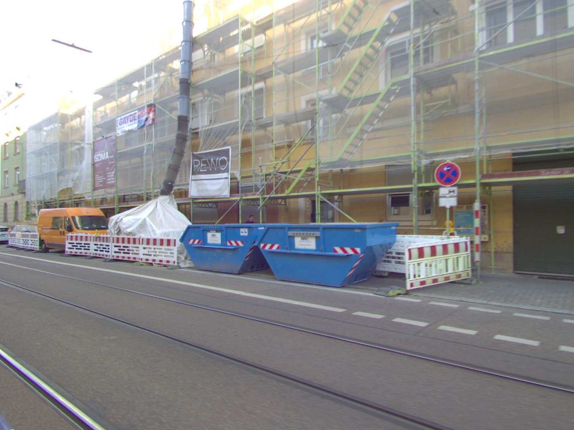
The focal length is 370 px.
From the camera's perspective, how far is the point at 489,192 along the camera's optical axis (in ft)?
35.6

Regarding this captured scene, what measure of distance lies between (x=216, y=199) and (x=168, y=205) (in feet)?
6.97

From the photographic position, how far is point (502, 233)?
417 inches

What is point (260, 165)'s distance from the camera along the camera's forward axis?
1364 centimetres

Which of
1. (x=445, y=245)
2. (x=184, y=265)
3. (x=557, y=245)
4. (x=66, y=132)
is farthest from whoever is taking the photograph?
(x=66, y=132)

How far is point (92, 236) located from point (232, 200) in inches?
265

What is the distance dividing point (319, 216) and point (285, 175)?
227 centimetres

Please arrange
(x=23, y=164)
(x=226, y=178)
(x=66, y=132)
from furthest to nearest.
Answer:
(x=23, y=164) > (x=66, y=132) > (x=226, y=178)

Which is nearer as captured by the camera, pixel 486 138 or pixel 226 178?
pixel 486 138

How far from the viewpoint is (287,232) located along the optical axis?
10000mm

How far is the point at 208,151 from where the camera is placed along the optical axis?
17129 millimetres

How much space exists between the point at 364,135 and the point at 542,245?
18.5ft

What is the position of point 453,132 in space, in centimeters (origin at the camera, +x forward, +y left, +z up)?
(1135, -498, 242)

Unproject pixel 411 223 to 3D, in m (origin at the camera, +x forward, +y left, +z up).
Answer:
(12.04, -3.96, -0.25)

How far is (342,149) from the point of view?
11.6 metres

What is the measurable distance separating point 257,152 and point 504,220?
9.65m

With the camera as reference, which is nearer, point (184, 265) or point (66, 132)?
point (184, 265)

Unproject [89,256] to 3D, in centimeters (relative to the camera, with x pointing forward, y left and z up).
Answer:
(1645, 897, -183)

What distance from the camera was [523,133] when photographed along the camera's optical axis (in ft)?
33.7

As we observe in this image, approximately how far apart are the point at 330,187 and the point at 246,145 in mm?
4803

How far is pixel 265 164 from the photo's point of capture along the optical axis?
13.5 metres

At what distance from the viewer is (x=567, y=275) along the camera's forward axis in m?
9.68
